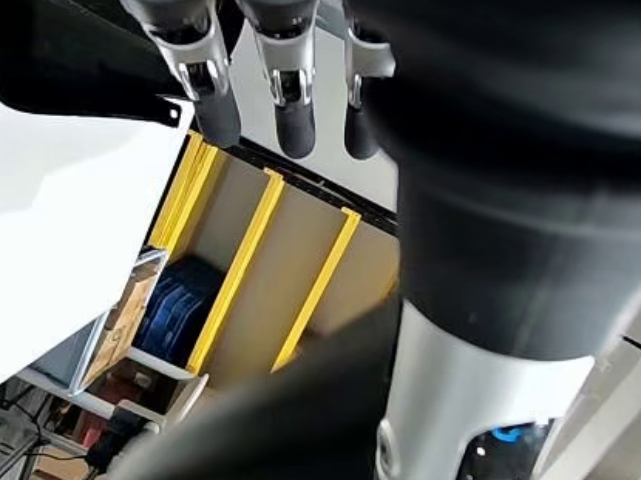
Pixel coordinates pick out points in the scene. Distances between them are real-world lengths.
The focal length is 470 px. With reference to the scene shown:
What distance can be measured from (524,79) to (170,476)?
14.9 cm

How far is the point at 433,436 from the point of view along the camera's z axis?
94 millimetres

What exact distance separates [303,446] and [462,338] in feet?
0.235

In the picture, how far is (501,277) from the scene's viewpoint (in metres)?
0.070

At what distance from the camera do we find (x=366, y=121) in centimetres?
7.6

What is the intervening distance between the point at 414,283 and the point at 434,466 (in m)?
0.045

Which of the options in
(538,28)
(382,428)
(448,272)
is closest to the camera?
(538,28)

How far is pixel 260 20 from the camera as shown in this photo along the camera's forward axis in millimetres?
144

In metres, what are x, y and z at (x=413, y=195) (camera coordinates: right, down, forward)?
(0.015, -0.007, 0.072)

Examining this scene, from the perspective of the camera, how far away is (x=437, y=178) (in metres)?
0.064

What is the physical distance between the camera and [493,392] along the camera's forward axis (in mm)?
85

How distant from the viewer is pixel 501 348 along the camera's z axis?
7.9 cm

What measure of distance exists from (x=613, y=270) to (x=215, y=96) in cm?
14.2

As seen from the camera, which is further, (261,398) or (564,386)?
(261,398)

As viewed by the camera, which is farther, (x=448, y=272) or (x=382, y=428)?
(x=382, y=428)

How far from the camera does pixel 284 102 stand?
17.9cm

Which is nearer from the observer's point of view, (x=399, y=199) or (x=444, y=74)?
(x=444, y=74)

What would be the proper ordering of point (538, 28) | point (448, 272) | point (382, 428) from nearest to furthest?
point (538, 28), point (448, 272), point (382, 428)

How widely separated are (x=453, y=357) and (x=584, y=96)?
1.97 inches

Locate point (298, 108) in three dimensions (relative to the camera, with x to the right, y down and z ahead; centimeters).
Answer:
(-0.7, -5.1, 18.2)

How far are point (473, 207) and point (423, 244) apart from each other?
13mm

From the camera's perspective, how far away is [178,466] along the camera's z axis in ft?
0.479

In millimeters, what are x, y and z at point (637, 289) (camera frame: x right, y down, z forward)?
(52, 8, 72)
